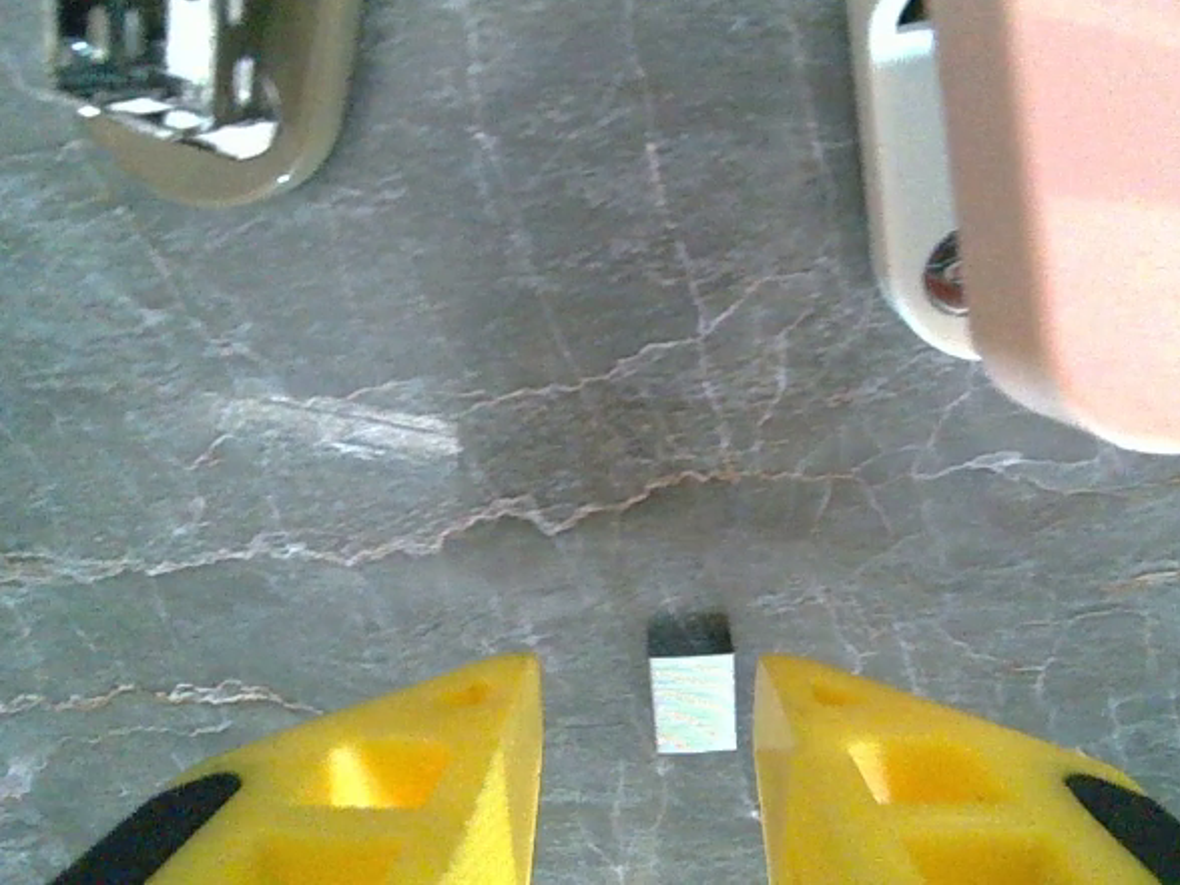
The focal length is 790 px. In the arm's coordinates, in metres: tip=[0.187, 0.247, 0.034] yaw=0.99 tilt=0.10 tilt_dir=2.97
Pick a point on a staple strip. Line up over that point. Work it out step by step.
Staple strip: at (695, 705)
Where the gripper would land: (658, 590)
Offset right in the image: about 0.006 m
Offset up in the image: about -0.018 m
Image right, in the arm's axes = (cos(yaw), sin(yaw)) = (cos(0.99), sin(0.99)) = (0.549, 0.836)
Image up, in the arm's axes = (-sin(yaw), cos(yaw)) = (-0.836, 0.549)
Move = offset right * image right + offset up * image up = 0.006 * (0.549, 0.836) + (-0.018) * (-0.836, 0.549) = (0.018, -0.005) m
Goal = tip + move = (0.187, 0.247) + (0.018, -0.005) = (0.205, 0.242) m
Length of the move = sqrt(0.018^2 + (-0.005)^2) = 0.019 m
Lined up before the move (within 0.02 m)? 0.019 < 0.02, so yes
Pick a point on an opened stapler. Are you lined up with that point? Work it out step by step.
Opened stapler: at (201, 73)
Where the gripper would land: (658, 590)
Offset right in the image: about -0.043 m
Offset up in the image: about 0.069 m
Image right, in the arm's axes = (cos(yaw), sin(yaw)) = (cos(0.99), sin(0.99)) = (0.549, 0.836)
Image up, in the arm's axes = (-sin(yaw), cos(yaw)) = (-0.836, 0.549)
Move = offset right * image right + offset up * image up = -0.043 * (0.549, 0.836) + 0.069 * (-0.836, 0.549) = (-0.081, 0.002) m
Goal = tip + move = (0.187, 0.247) + (-0.081, 0.002) = (0.106, 0.249) m
Length of the move = sqrt((-0.081)^2 + 0.002^2) = 0.081 m
Lined up (within 0.02 m)? 0.081 >= 0.02, so no
